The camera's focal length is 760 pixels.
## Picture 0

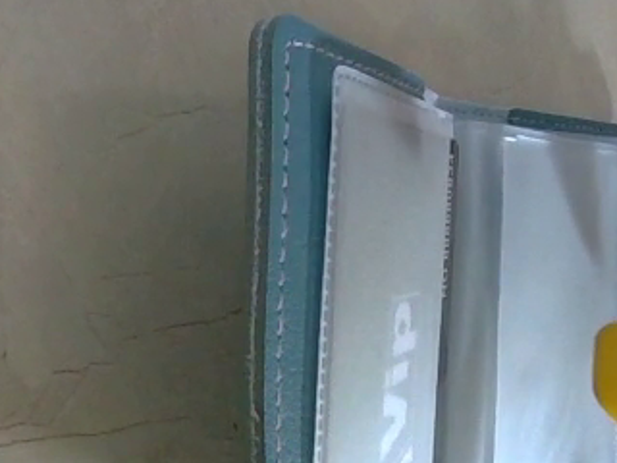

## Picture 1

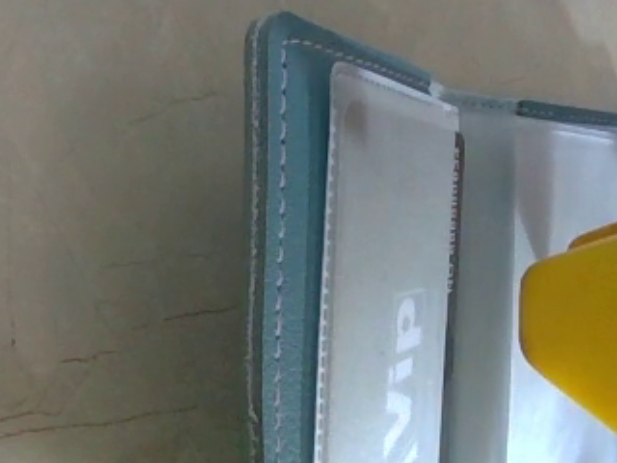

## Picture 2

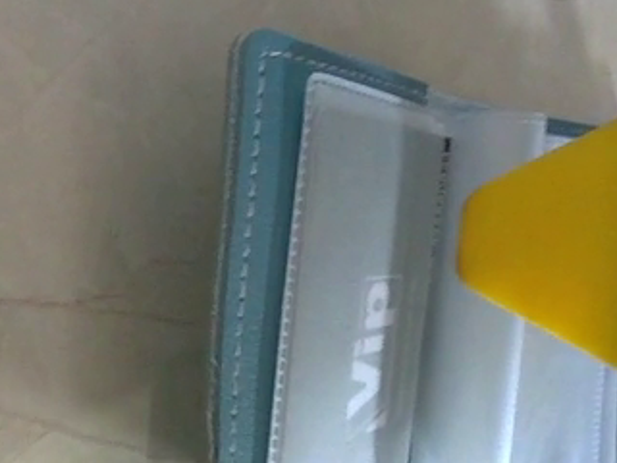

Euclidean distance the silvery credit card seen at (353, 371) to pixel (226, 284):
0.037 m.
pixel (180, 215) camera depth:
0.133 m.
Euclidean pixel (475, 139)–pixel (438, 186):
0.011 m.
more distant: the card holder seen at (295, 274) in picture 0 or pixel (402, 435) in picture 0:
Pixel (402, 435) in picture 0.
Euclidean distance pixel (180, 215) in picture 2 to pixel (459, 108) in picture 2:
0.059 m.
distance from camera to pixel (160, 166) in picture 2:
0.129 m.
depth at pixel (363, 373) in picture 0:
0.122 m.
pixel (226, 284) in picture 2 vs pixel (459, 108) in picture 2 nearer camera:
Pixel (226, 284) in picture 2.
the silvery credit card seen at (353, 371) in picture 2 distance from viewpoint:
0.133 m.
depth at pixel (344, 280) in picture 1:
0.116 m.
